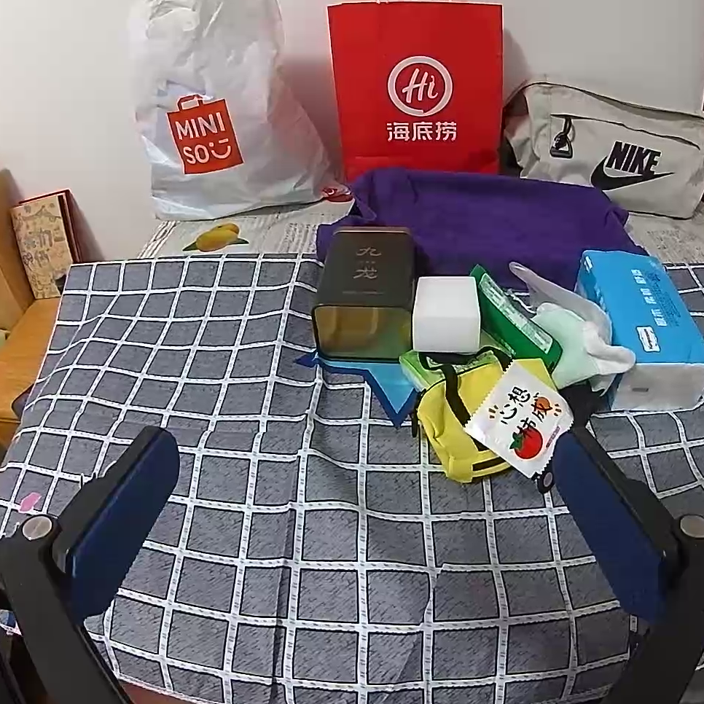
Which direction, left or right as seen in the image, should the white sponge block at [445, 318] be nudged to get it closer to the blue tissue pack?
right
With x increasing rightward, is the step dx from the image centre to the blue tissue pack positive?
yes
